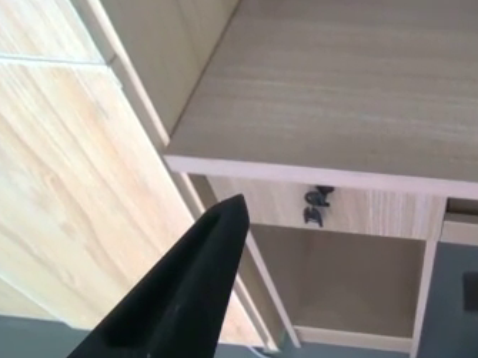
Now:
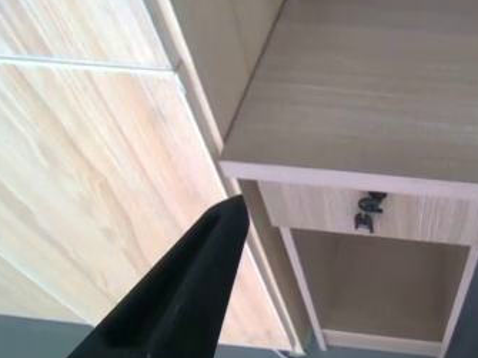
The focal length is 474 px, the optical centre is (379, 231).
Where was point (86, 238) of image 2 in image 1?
[46, 234]
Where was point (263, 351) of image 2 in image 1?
[236, 348]
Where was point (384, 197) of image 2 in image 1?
[331, 191]
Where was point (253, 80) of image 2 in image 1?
[203, 75]
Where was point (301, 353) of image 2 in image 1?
[275, 349]
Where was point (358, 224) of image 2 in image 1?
[308, 218]
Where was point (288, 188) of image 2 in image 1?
[237, 183]
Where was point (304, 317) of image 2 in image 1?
[275, 314]
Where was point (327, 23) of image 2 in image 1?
[282, 19]
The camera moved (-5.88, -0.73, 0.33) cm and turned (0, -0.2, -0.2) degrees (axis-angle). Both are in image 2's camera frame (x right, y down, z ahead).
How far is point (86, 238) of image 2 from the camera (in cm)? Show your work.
Same point in image 1: (46, 234)
Lens distortion: small
With the camera's turn undone = (46, 234) rotated by (0, 0.2, 0.2) degrees = (48, 233)
Disparity in x = 48 - 86 = -38 px
Pixels from centre = 48 - 379 = -331 px
Depth = (focal length · move right - pixels from centre · move ahead) / disparity = (474 · (-5.88) - (-331) · 0.33) / (-38) = (-2787.12 - (-109.23)) / (-38) = -2677.89 / (-38) = 70.5 cm
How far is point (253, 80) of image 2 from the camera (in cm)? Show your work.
Same point in image 1: (203, 75)
Lens distortion: small
With the camera's turn undone = (203, 75) rotated by (0, 0.2, 0.2) degrees = (205, 75)
Disparity in x = 205 - 253 = -48 px
Pixels from centre = 205 - 379 = -174 px
Depth = (focal length · move right - pixels from centre · move ahead) / disparity = (474 · (-5.88) - (-174) · 0.33) / (-48) = (-2787.12 - (-57.42)) / (-48) = -2729.7 / (-48) = 56.9 cm
